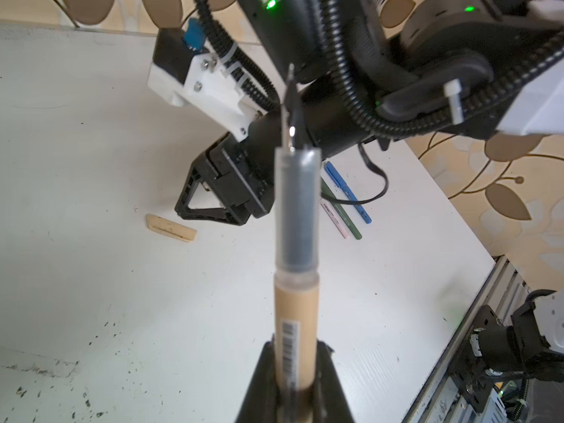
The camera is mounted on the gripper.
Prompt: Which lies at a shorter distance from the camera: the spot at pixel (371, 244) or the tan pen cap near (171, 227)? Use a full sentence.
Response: Of the spot at pixel (371, 244) and the tan pen cap near (171, 227), the one in front from the camera's view is the tan pen cap near (171, 227).

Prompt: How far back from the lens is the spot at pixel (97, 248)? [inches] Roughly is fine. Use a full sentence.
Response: The depth of the spot at pixel (97, 248) is 11 in.

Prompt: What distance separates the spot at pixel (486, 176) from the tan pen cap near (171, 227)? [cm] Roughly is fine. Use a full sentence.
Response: The distance separating the spot at pixel (486, 176) and the tan pen cap near (171, 227) is roughly 73 cm.

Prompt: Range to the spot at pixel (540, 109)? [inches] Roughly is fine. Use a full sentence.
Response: The distance between the lens and the spot at pixel (540, 109) is 5 in.

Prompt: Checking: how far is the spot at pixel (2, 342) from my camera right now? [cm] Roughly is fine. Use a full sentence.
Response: From the viewpoint of this photo, the spot at pixel (2, 342) is 23 cm away.

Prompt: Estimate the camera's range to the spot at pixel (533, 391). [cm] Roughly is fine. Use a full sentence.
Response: The spot at pixel (533, 391) has a depth from the camera of 44 cm.

